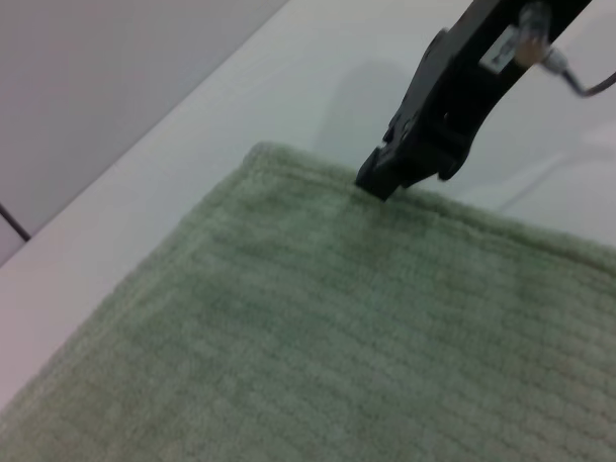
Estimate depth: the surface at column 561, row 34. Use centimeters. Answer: 39.2 cm
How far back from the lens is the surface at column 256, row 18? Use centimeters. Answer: 46.8 cm
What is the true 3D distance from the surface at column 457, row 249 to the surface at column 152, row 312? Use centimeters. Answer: 15.6 cm
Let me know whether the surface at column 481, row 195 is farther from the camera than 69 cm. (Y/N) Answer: N
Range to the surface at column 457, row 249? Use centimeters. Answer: 29.9 cm
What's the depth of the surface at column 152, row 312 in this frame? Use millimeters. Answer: 314 mm
